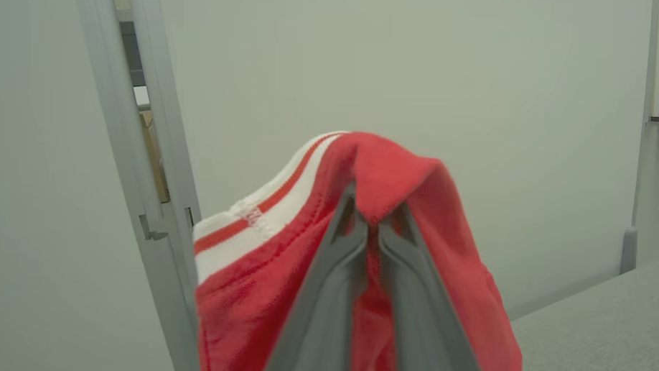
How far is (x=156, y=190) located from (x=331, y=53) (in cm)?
30.2

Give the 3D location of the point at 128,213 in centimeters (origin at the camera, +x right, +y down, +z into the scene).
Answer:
(-25.9, 3.5, 47.6)

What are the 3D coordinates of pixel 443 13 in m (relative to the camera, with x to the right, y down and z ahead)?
(0.183, -0.275, 0.532)

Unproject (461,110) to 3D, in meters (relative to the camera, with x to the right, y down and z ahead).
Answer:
(0.227, -0.129, 0.584)

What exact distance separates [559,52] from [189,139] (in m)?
0.666

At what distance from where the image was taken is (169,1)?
427 millimetres

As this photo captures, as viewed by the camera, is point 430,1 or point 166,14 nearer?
point 166,14

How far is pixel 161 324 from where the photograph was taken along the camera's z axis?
0.525 m

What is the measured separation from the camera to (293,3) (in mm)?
466

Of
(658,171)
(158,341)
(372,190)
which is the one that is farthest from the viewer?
(658,171)

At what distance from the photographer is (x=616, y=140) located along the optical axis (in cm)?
72.4

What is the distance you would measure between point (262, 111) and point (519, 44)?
0.468 metres

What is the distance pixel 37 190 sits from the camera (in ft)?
1.440

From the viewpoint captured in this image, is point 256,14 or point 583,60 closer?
point 256,14

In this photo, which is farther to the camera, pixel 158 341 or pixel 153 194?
pixel 158 341

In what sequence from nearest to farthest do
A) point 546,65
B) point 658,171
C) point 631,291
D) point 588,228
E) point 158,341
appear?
1. point 631,291
2. point 158,341
3. point 546,65
4. point 588,228
5. point 658,171

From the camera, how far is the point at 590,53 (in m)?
0.642

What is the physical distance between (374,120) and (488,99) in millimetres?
224

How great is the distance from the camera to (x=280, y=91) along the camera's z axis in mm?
491

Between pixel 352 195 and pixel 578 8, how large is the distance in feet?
2.526

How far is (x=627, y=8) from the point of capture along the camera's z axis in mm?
645

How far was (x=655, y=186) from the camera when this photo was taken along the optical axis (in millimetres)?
1809

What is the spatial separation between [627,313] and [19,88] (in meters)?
0.748
